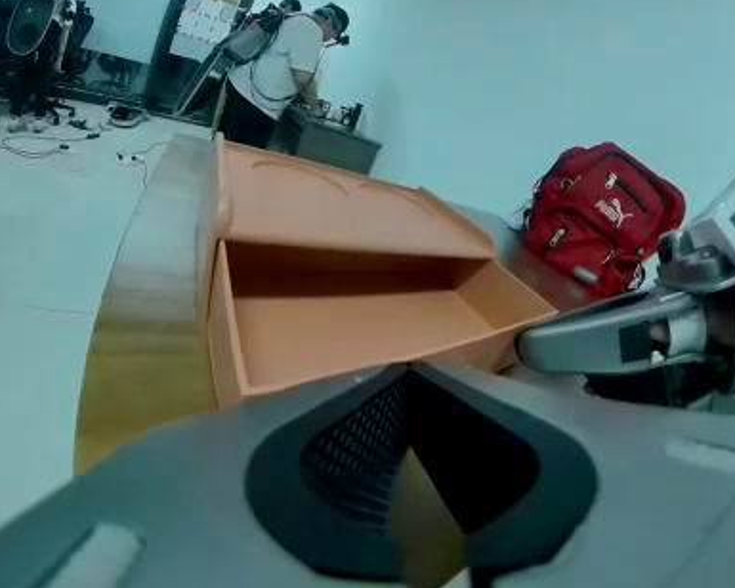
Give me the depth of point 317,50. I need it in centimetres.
121.3 centimetres.

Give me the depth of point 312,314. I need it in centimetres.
20.4 centimetres.

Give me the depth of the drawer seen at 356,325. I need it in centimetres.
21.3 centimetres.

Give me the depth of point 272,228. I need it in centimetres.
15.3 centimetres.

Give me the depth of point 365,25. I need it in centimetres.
165.5 centimetres.

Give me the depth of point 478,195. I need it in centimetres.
106.1 centimetres.

